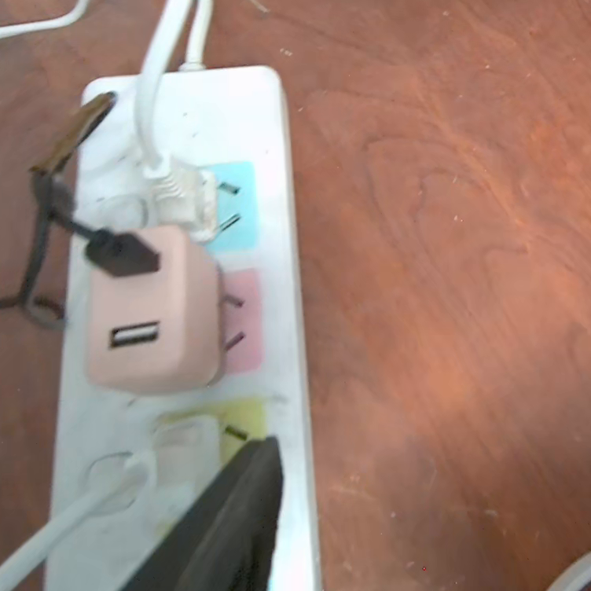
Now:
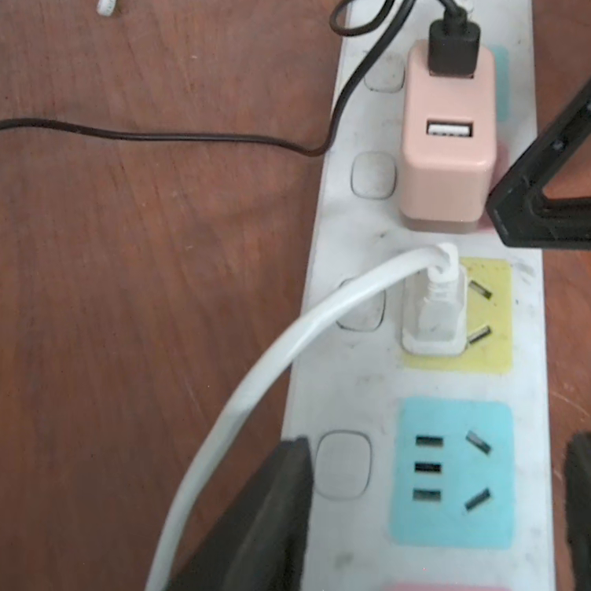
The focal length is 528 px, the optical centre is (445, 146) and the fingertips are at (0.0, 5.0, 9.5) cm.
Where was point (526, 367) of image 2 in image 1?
[291, 493]
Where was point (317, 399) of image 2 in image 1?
[70, 588]
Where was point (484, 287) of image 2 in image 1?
[239, 429]
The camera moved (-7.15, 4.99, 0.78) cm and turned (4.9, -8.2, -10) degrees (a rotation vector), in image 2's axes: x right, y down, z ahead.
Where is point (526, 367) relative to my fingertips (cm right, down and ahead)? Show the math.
Same point in image 1: (291, 493)
Lens distortion: small
With the camera's turn undone = (291, 493) rotated by (-4.9, 8.2, 10) degrees = (301, 519)
Parallax in x = 301 - 526 = -225 px
Pixels from centre = 301 - 445 = -144 px
Depth = (focal length × move right - pixels from centre × move ahead) / parallax = (528 × (-7.15) - (-144) × 0.78) / (-225) = (-3775.2 - (-112.32)) / (-225) = -3662.88 / (-225) = 16.3 cm
Right of the camera ≈ 2.5 cm
Down from the camera ≈ 6.4 cm
From the fingertips = (right, down, depth) - fingertips = (2.5, 6.4, 16.3) - (0.0, 5.0, 9.5) = (2.5, 1.4, 6.8) cm
Between the fingers? no
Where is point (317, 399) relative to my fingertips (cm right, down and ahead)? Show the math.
Same point in image 1: (70, 588)
Lens distortion: small
With the camera's turn undone = (70, 588) rotated by (-4.9, 8.2, 10) degrees = (83, 555)
Parallax in x = 83 - 317 = -234 px
Pixels from centre = 83 - 445 = -362 px
Depth = (focal length × move right - pixels from centre × move ahead) / parallax = (528 × (-7.15) - (-362) × 0.78) / (-234) = (-3775.2 - (-282.36)) / (-234) = -3492.84 / (-234) = 14.9 cm
Right of the camera ≈ -3.6 cm
Down from the camera ≈ 6.7 cm
From the fingertips = (right, down, depth) - fingertips = (-3.6, 6.7, 14.9) - (0.0, 5.0, 9.5) = (-3.6, 1.7, 5.4) cm
Between the fingers? no
